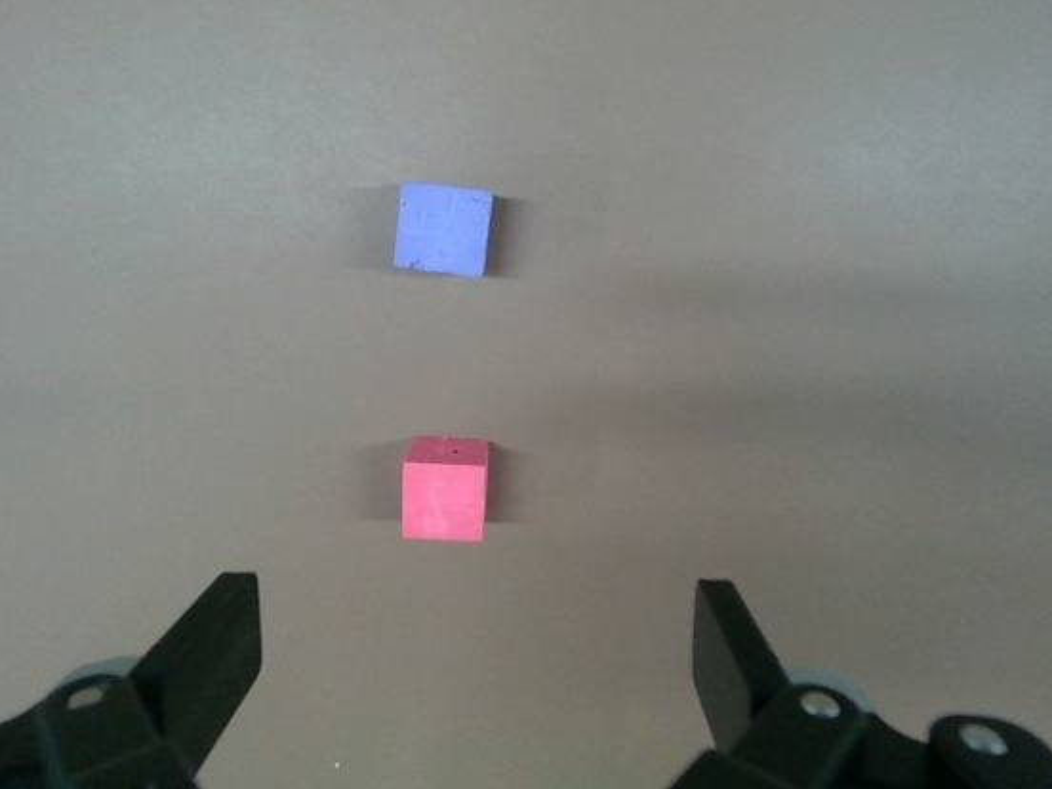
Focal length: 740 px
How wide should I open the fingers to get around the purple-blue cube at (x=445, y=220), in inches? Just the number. 2.4
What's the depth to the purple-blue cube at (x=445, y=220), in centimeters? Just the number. 50.2
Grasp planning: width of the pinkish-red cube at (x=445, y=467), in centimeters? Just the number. 5.9
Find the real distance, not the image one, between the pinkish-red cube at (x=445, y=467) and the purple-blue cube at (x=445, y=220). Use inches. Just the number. 7.0
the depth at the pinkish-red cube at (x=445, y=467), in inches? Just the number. 21.1
